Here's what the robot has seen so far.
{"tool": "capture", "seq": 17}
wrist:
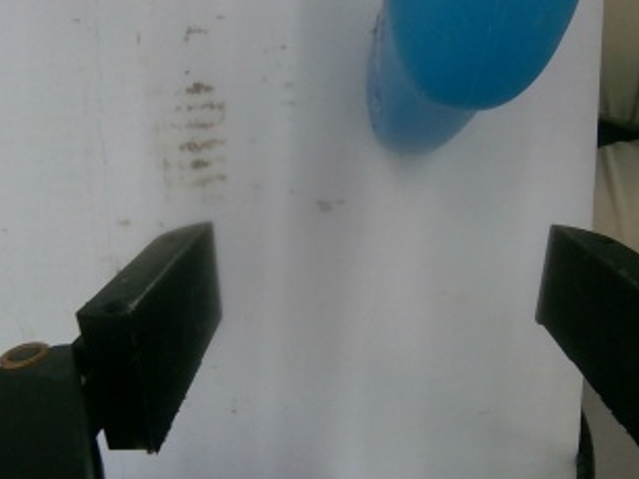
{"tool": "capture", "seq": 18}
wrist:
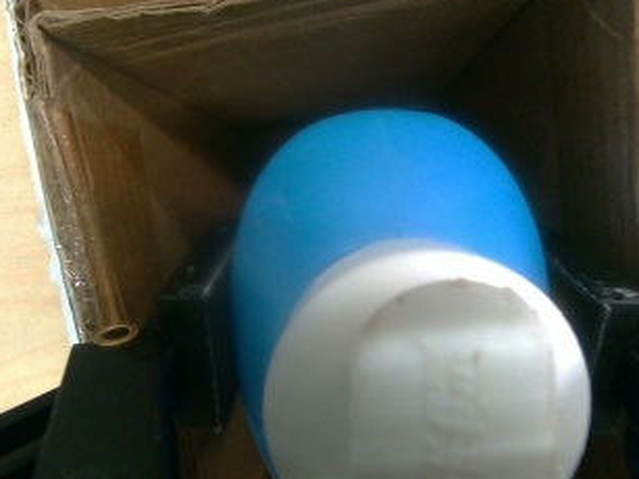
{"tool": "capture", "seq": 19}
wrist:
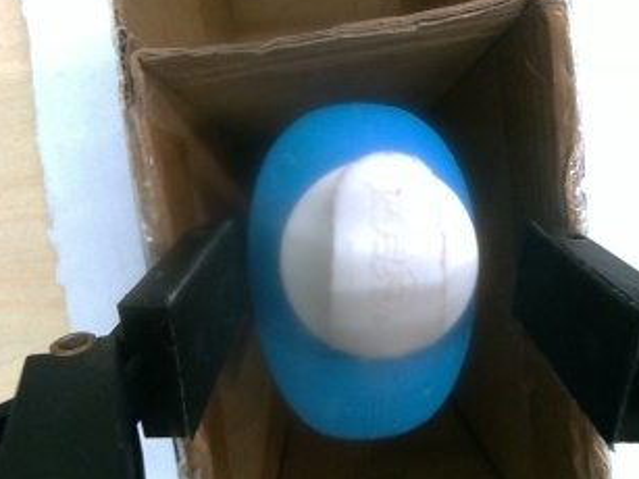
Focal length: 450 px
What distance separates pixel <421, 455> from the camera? I'd estimate 7.4 inches.
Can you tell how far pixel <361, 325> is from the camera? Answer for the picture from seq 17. Estimated at 11.1 inches.
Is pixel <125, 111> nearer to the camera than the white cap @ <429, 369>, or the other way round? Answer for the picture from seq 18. The white cap @ <429, 369>, I think.
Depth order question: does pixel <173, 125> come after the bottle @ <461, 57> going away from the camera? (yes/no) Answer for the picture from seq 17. yes
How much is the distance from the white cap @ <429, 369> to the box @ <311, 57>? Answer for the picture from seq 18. 2.5 inches
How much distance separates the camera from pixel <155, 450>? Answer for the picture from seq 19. 10.7 inches, roughly.
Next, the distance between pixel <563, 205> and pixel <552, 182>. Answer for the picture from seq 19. ~0.5 inches
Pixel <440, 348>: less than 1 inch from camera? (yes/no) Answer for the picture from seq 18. no
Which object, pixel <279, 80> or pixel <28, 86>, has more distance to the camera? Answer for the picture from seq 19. It would be pixel <28, 86>.
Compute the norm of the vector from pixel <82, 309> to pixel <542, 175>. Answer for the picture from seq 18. roughly 3.4 inches
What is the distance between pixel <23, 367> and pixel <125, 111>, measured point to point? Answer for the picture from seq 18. Roughly 10.4 inches in a straight line.
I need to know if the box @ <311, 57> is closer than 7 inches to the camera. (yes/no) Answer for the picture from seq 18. yes
